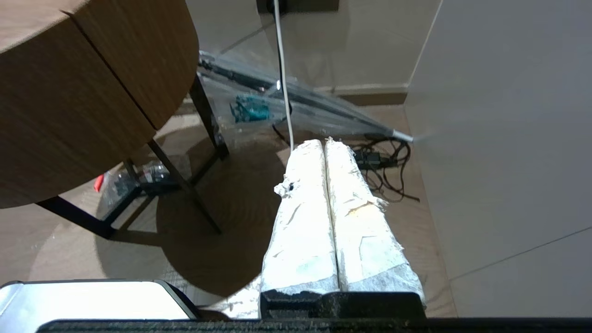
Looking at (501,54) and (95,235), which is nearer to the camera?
(501,54)

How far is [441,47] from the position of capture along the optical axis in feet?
2.096

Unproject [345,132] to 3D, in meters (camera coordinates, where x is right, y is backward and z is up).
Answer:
(0.144, -0.852, 0.107)

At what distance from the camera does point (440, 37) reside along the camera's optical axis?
2.088ft

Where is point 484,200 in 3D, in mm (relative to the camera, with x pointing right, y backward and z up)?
(328, -509, -53)

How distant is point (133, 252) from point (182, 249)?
12.0cm

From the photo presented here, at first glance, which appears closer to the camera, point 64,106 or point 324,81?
point 64,106

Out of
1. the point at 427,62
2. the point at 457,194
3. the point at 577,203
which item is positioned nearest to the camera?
the point at 577,203

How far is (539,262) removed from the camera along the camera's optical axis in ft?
1.292

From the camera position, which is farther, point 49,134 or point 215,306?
point 215,306

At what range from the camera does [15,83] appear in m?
0.219

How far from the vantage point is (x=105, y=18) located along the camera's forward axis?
0.248m

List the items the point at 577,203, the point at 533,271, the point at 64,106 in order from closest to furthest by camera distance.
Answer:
the point at 64,106 → the point at 577,203 → the point at 533,271

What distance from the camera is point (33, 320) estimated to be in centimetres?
42.4

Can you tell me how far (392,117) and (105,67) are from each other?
30.52 inches

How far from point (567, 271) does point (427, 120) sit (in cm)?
45.0

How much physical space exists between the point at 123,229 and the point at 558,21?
35.91 inches

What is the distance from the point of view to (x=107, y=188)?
0.796m

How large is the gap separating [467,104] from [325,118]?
371 mm

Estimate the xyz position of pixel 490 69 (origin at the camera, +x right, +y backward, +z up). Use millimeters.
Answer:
(317, -472, 163)

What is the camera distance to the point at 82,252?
725mm

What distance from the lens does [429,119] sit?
719 mm

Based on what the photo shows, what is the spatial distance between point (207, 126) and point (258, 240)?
30.2 centimetres
